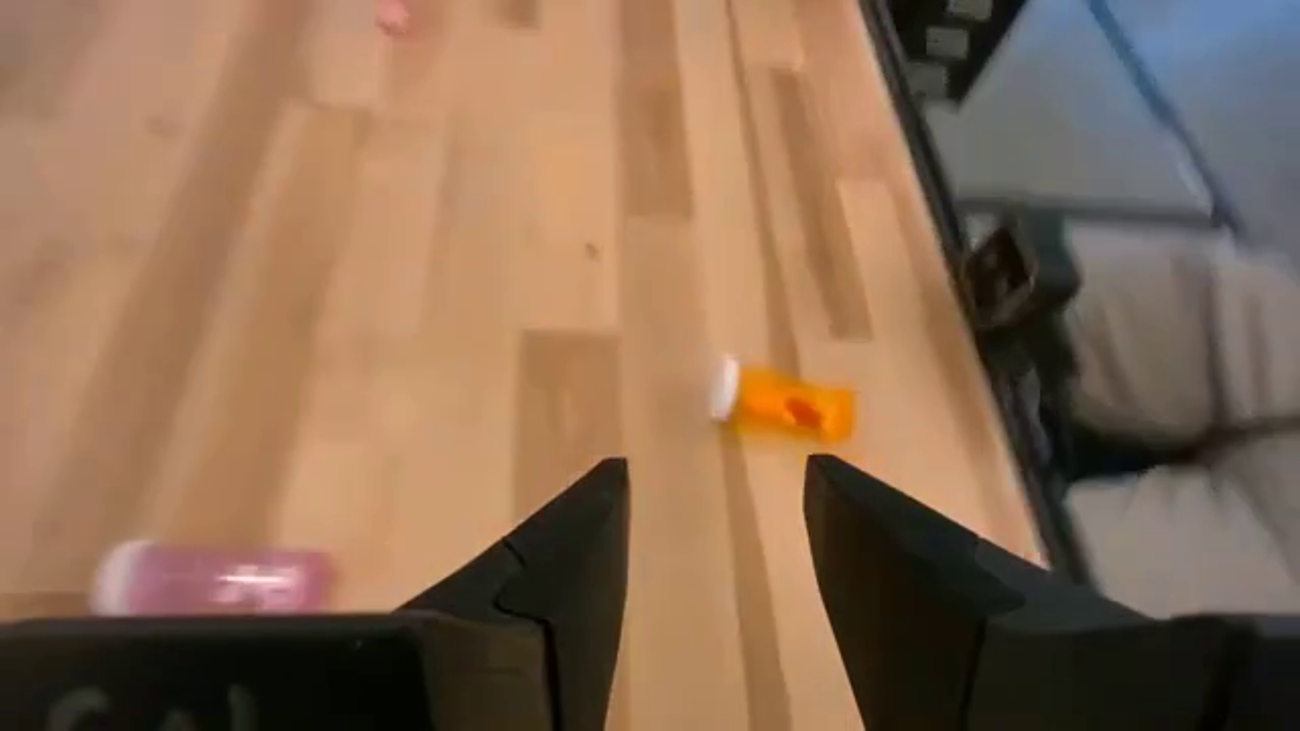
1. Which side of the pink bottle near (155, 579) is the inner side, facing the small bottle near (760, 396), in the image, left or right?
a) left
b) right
b)
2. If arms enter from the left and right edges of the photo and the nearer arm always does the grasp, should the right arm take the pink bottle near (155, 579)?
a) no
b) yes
a)
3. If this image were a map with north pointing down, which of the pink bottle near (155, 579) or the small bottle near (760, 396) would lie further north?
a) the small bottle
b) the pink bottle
b)
